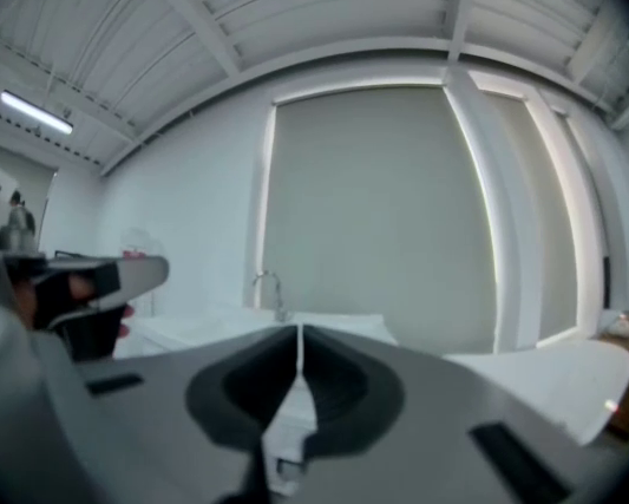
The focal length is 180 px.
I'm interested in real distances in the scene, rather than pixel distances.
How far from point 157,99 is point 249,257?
7.538ft

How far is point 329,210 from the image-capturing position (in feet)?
3.683

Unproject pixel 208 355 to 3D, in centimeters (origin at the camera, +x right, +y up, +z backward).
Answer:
(-4.6, -4.8, -6.6)

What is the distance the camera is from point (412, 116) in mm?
1050

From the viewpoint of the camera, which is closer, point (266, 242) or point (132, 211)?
point (266, 242)

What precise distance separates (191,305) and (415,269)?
4.883 feet

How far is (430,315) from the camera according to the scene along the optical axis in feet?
3.004

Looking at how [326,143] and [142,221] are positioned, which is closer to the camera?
[326,143]

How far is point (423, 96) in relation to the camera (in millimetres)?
1038

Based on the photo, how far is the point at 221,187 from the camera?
115.0 cm

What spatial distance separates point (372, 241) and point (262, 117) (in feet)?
4.135

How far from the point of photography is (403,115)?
1.069 m

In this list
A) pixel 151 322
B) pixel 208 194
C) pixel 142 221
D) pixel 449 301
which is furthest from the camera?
pixel 142 221

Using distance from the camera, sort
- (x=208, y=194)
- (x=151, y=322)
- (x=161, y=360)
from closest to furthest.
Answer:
(x=161, y=360) < (x=151, y=322) < (x=208, y=194)

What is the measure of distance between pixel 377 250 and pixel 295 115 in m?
1.305

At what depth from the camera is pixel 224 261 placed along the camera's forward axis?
1.056m

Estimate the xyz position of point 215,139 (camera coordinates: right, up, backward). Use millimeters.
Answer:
(-862, 989, -1258)

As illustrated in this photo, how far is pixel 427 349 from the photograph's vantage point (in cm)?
89.4

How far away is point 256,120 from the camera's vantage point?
1.175 m

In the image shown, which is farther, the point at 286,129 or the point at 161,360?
the point at 286,129

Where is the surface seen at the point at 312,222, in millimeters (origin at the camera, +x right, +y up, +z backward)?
(-14, 191, -1142)

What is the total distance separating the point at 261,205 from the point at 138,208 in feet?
5.522

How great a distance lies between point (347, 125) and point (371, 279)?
43.87 inches
